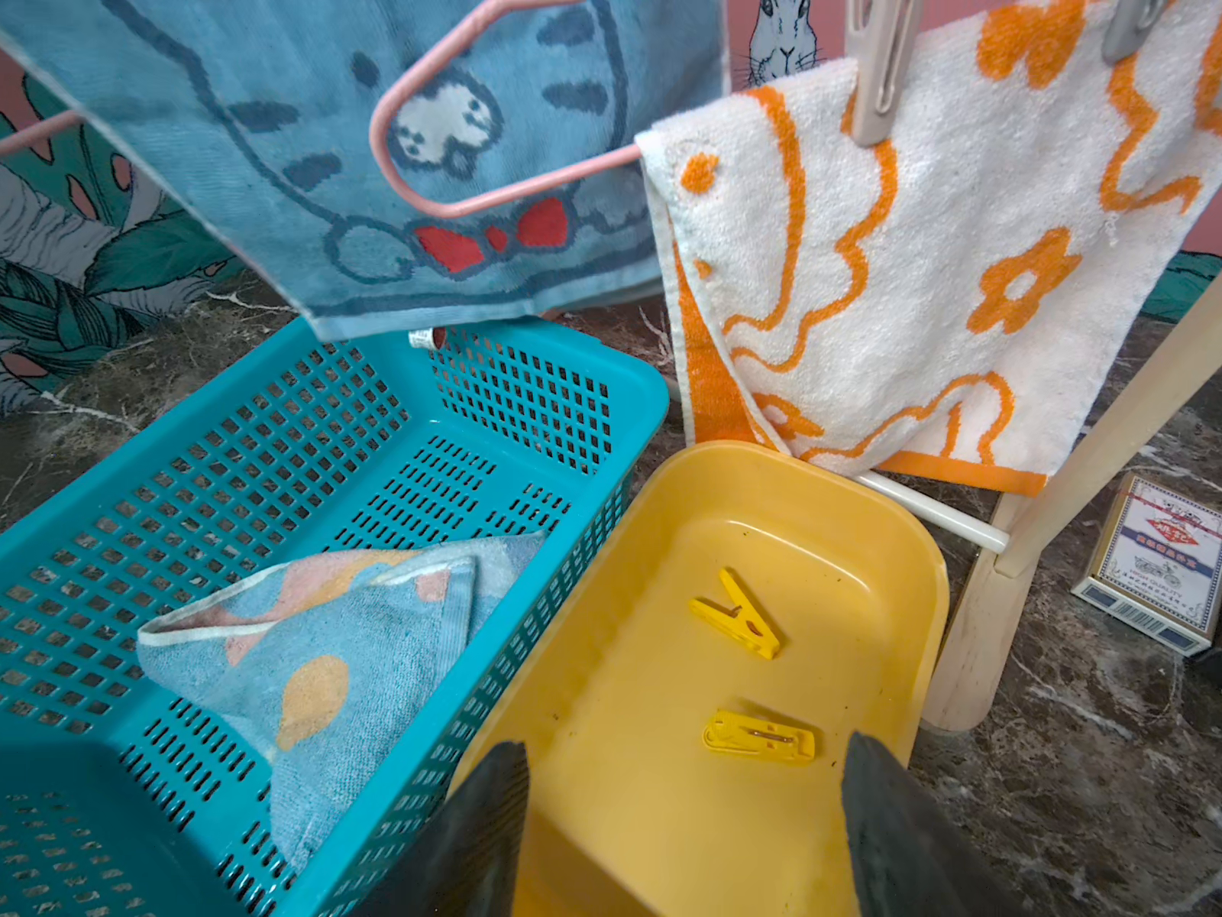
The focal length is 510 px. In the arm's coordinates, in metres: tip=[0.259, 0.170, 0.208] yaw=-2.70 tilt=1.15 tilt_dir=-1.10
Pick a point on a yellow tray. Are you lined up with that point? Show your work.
Yellow tray: pixel (666, 826)
Where the gripper would land if lowered straight down: (706, 862)
Error right in the picture ≈ -0.019 m
Error up in the picture ≈ 0.013 m
Picture right, in the arm's axes = (cos(yaw), sin(yaw)) = (cos(-2.70), sin(-2.70)) = (-0.904, -0.427)
Picture up, in the arm's axes = (-sin(yaw), cos(yaw)) = (0.427, -0.904)
Move = error right × picture right + error up × picture up = -0.019 × (-0.904, -0.427) + 0.013 × (0.427, -0.904) = (0.023, -0.004) m
New position = tip + move = (0.259, 0.170) + (0.023, -0.004) = (0.282, 0.166) m
Distance to move = √(0.023² + (-0.004)²) = 0.023 m
Lined up (within 0.02 m)? 0.023 ≥ 0.02, so no
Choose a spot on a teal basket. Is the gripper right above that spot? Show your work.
Teal basket: pixel (366, 444)
Where the gripper would land if lowered straight down: (706, 862)
Error right in the picture ≈ -0.246 m
Error up in the picture ≈ 0.233 m
Picture right, in the arm's axes = (cos(yaw), sin(yaw)) = (cos(-2.70), sin(-2.70)) = (-0.904, -0.427)
Picture up, in the arm's axes = (-sin(yaw), cos(yaw)) = (0.427, -0.904)
Move = error right × picture right + error up × picture up = -0.246 × (-0.904, -0.427) + 0.233 × (0.427, -0.904) = (0.322, -0.106) m
New position = tip + move = (0.259, 0.170) + (0.322, -0.106) = (0.581, 0.064) m
Distance to move = √(0.322² + (-0.106)²) = 0.339 m
Lined up (within 0.02 m)? 0.339 ≥ 0.02, so no
